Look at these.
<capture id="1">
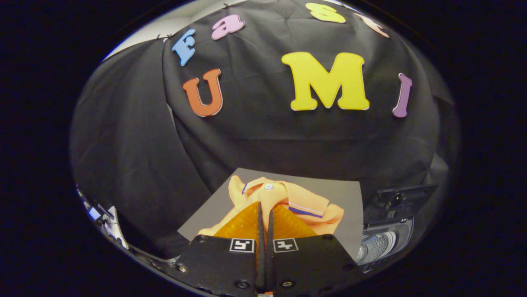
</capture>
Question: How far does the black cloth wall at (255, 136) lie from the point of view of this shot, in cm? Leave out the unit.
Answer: 64.3

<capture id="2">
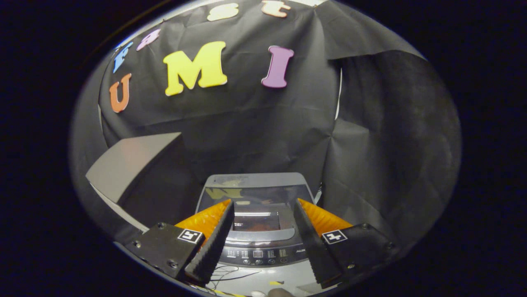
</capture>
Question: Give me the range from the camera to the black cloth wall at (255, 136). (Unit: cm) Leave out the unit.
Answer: 78.8

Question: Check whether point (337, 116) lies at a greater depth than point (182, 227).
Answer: yes

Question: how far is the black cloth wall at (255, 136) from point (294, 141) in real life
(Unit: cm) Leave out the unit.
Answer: 23.8

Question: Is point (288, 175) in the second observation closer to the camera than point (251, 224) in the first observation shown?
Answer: no

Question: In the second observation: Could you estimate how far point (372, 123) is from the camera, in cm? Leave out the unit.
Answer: 43.7

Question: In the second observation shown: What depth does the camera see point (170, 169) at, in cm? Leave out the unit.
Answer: 30.1

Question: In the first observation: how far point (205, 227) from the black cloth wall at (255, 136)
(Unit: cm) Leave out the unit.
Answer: 51.1

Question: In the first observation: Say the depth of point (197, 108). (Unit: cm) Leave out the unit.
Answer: 61.1

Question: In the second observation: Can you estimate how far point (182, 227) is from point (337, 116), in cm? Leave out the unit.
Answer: 78.1

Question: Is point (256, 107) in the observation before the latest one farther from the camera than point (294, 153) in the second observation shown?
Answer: no

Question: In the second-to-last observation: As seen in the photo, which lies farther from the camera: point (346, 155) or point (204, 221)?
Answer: point (346, 155)

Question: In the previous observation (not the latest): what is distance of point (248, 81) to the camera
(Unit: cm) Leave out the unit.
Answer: 48.6

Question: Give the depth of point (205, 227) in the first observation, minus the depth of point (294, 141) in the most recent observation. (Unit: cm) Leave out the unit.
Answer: -56.5

